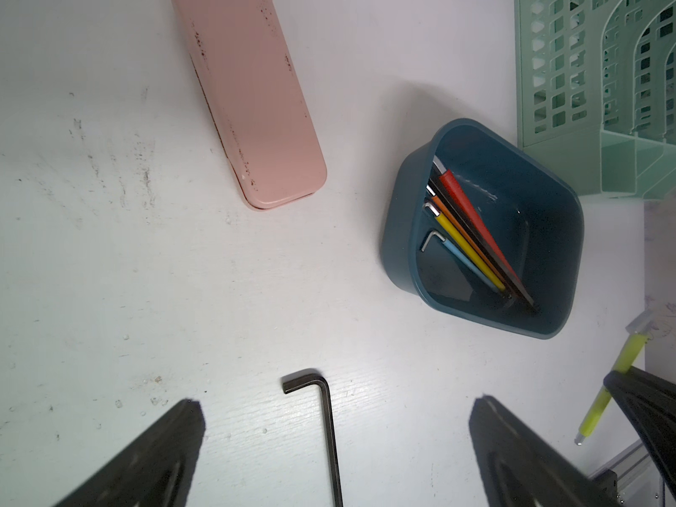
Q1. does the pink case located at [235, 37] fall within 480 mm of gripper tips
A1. Yes.

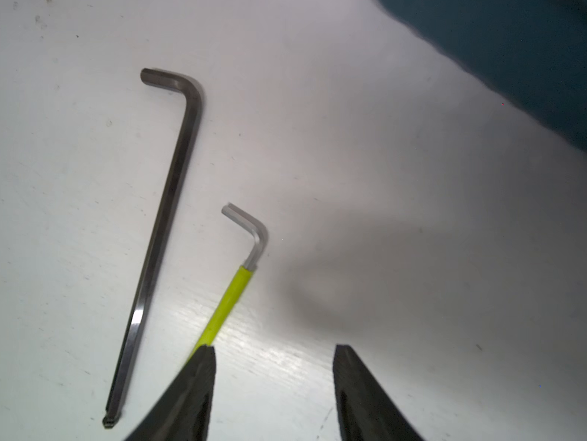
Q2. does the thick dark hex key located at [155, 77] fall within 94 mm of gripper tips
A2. No.

